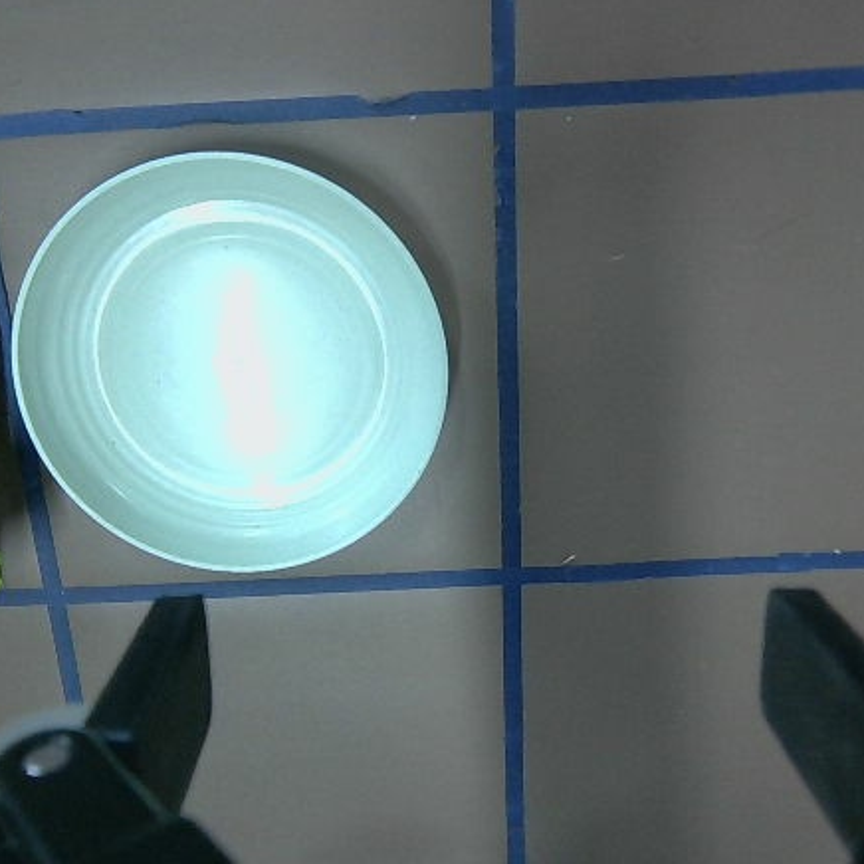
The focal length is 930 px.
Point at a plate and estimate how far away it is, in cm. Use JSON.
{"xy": [228, 363], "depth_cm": 43.4}
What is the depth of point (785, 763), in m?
0.513
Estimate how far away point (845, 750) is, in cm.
11.6
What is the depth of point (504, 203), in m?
0.419
